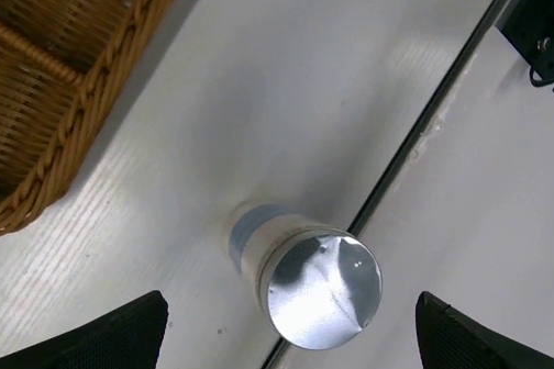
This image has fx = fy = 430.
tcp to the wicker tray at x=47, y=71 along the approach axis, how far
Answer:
Around 12.9 cm forward.
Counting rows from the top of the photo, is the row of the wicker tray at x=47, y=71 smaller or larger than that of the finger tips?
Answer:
The row number is smaller for the wicker tray at x=47, y=71.
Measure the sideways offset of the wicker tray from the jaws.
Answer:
Roughly 13.0 cm to the left.
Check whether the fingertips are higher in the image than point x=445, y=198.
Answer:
No.
